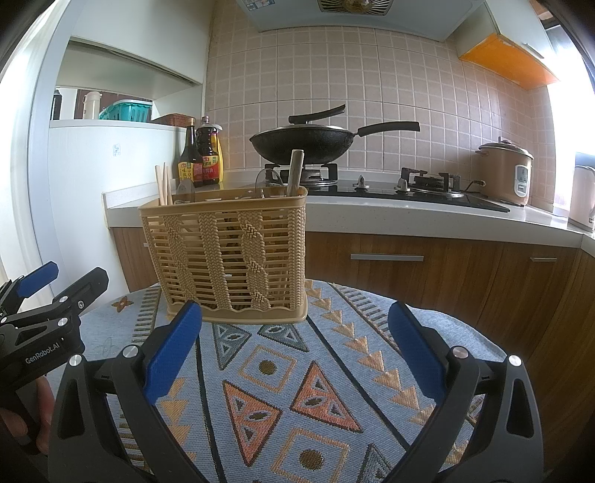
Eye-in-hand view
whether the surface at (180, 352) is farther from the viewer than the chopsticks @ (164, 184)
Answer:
No.
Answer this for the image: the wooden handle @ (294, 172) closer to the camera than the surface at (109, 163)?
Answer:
Yes.
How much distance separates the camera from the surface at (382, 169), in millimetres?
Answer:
876 mm.
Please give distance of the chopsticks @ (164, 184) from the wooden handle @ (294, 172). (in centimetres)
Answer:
16.7 cm.
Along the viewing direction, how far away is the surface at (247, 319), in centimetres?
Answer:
25.1 cm.
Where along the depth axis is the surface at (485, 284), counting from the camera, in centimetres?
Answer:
38.4 cm.
